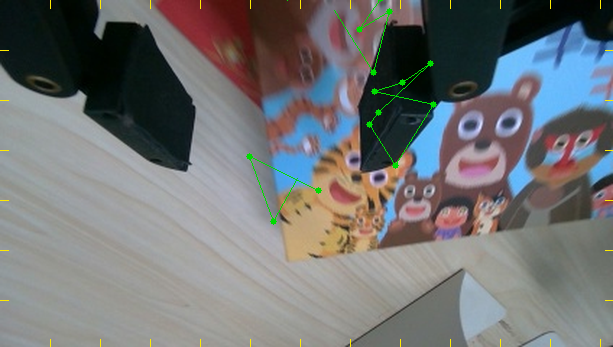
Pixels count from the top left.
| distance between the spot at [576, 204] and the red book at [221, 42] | 19.9 cm. |
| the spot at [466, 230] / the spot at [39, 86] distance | 18.2 cm. |
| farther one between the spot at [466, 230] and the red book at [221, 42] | The spot at [466, 230]. |
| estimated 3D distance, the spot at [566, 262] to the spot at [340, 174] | 23.2 cm. |
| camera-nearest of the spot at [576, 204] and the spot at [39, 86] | The spot at [39, 86]. |
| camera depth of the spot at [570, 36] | 12.6 cm. |
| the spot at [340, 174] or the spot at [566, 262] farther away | The spot at [566, 262]. |
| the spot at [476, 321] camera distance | 27.4 cm. |
